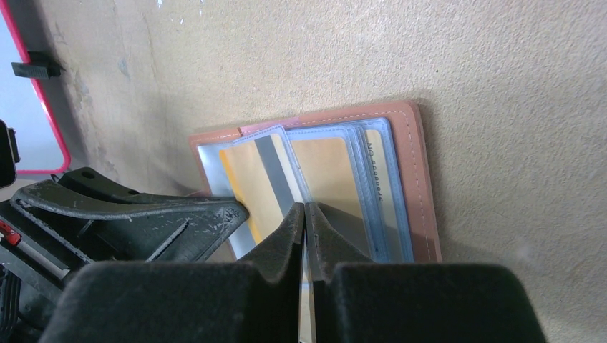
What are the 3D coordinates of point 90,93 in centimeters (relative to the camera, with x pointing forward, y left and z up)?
(30.8, 21.9, 8.3)

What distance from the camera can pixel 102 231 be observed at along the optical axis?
0.183 meters

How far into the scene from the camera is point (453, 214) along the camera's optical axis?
0.390 ft

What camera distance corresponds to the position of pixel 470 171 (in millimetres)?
109

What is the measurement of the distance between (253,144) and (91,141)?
306mm

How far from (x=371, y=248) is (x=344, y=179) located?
0.108 feet

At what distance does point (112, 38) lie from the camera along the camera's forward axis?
0.236 meters

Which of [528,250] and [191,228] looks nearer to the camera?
[528,250]

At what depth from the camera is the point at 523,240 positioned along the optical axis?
0.106 m

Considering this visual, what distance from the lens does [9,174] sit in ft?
0.638

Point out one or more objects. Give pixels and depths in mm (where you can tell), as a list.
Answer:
- card holder (424,179): 112 mm
- clear pocket sleeve (286,153)

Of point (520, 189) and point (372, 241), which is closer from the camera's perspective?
point (520, 189)

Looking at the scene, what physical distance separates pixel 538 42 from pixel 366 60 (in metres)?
0.054

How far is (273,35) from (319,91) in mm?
34

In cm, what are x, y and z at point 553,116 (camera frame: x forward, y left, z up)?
(8.9, -7.1, 1.8)

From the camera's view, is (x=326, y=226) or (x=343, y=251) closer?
(x=343, y=251)

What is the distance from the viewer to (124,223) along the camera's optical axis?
0.183 meters

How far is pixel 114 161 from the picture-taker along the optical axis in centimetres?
34.0
